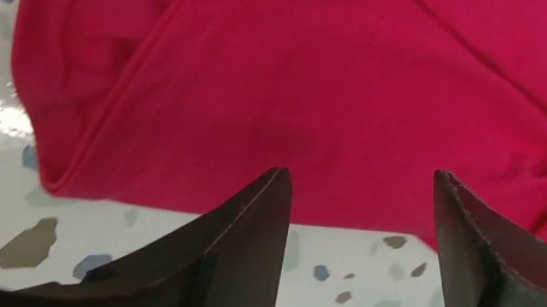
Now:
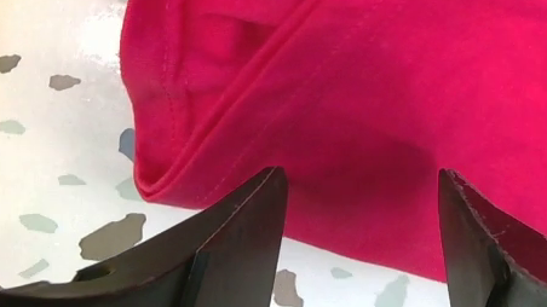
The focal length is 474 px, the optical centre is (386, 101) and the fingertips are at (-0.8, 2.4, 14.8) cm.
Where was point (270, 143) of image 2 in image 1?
[153, 133]
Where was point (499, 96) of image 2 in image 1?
[331, 67]
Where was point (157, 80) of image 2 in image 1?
[48, 97]
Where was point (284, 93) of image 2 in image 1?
[157, 91]
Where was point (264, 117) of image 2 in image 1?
[143, 113]
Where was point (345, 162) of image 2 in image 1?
[220, 140]
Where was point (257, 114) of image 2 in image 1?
[136, 111]
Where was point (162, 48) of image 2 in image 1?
[49, 70]
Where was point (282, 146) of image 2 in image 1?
[164, 134]
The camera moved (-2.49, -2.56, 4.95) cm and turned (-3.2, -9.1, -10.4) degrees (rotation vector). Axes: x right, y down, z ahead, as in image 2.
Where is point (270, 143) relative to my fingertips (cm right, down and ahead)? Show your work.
Match in image 1: (153, 133)
Lens distortion: small
Without the rotation = (153, 133) rotated by (3.2, 9.1, 10.4) degrees = (241, 72)
Shift in y = 72 - 143 = -71 px
Pixels from centre = 72 - 101 = -29 px
Depth = (focal length × move down - pixels from centre × move ahead) / shift = (474 × (-2.56) - (-29) × 4.95) / (-71) = (-1213.44 - (-143.55)) / (-71) = -1069.89 / (-71) = 15.1 cm
Right of the camera = (x - centre x) × depth / focal length = (270 - 386) × 15.1 / 474 = -3.7 cm
Down from the camera = (y - centre y) × depth / focal length = (143 - 101) × 15.1 / 474 = 1.3 cm
Offset = (right, down, depth) - fingertips = (-3.7, 1.3, 15.1) - (-0.8, 2.4, 14.8) = (-2.9, -1.1, 0.3) cm
Would closing now pinch that exact spot? maybe
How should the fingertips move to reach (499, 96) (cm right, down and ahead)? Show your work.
Match in image 1: (331, 67)
Lens distortion: small
Without the rotation = (331, 67) rotated by (3.2, 9.1, 10.4) degrees = (415, 38)
Shift in x = 415 - 499 = -84 px
Pixels from centre = 415 - 386 = 29 px
Depth = (focal length × move right - pixels from centre × move ahead) / shift = (474 × (-2.49) - 29 × 4.95) / (-84) = (-1180.26 - 143.55) / (-84) = -1323.81 / (-84) = 15.8 cm
Right of the camera = (x - centre x) × depth / focal length = (499 - 386) × 15.8 / 474 = 3.8 cm
Down from the camera = (y - centre y) × depth / focal length = (96 - 101) × 15.8 / 474 = -0.2 cm
Offset = (right, down, depth) - fingertips = (3.8, -0.2, 15.8) - (-0.8, 2.4, 14.8) = (4.6, -2.6, 1.0) cm
Would closing now pinch that exact spot? no
